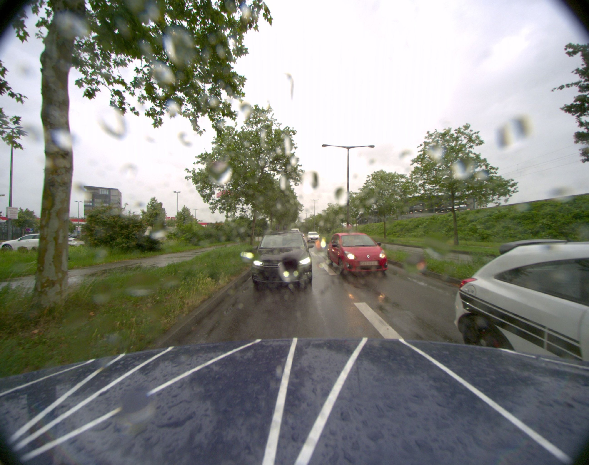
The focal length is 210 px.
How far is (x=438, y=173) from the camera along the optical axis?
1835 centimetres

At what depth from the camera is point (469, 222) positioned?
1342 inches

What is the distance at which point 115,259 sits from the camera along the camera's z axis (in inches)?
470

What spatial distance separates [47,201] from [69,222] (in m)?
75.5

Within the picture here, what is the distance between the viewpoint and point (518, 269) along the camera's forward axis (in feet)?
6.72

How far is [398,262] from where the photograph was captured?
30.0 feet

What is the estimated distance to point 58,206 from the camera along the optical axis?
10.2ft

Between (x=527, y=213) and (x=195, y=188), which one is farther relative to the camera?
(x=527, y=213)

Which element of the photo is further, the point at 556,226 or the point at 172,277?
the point at 556,226

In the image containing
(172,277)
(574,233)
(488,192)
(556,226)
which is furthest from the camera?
(556,226)

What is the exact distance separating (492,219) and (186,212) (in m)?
47.5

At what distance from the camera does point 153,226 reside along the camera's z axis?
2782 centimetres

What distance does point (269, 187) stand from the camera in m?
20.8

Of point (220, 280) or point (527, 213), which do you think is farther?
point (527, 213)

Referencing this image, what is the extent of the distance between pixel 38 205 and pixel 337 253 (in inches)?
293

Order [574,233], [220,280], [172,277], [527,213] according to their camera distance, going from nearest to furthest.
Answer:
1. [220,280]
2. [172,277]
3. [574,233]
4. [527,213]

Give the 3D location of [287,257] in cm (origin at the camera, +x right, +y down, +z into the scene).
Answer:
(-24, 63, 586)

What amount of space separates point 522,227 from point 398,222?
38229mm

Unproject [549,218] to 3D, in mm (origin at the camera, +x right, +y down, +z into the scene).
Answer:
(29010, -1820, 23642)

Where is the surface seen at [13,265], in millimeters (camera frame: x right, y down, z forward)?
(-12369, 1349, 9072)

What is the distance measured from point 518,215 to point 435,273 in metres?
31.9

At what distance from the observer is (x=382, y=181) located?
3202 cm

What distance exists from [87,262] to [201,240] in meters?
12.3
